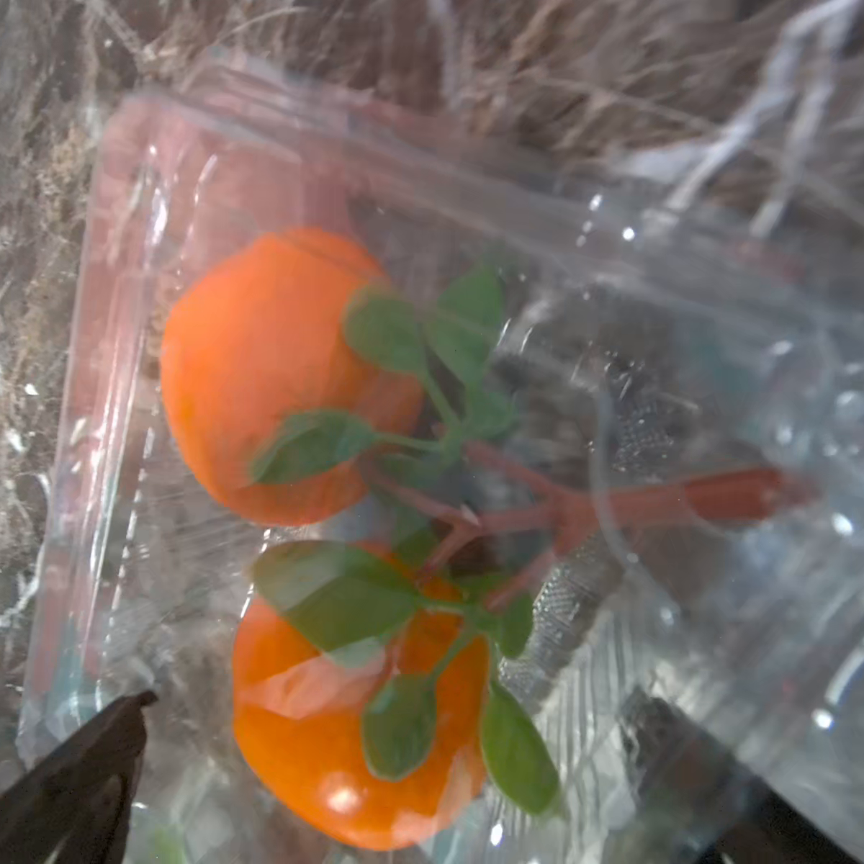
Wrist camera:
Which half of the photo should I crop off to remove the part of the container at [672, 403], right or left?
right

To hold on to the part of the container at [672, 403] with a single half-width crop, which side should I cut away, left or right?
left

